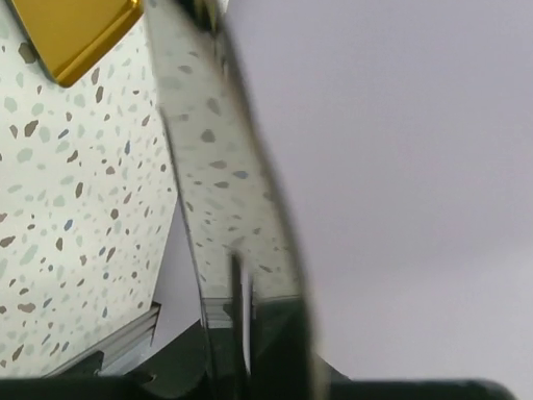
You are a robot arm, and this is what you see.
Prompt: distance from camera to the yellow tray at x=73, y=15 in centimetres? Format: JSON
Response: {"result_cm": 40.5}

Prompt: The yellow tray sits on which side of the fingers, left or right? Format: JSON
Response: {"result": "left"}

